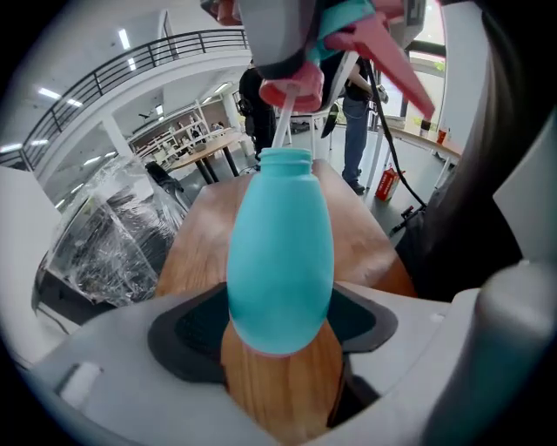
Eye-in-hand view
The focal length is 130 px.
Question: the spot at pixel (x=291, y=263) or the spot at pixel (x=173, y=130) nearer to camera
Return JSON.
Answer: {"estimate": "spot at pixel (x=291, y=263)"}

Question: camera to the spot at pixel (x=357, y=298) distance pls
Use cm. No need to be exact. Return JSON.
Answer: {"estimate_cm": 5}

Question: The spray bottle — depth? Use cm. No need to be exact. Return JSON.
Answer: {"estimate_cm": 6}

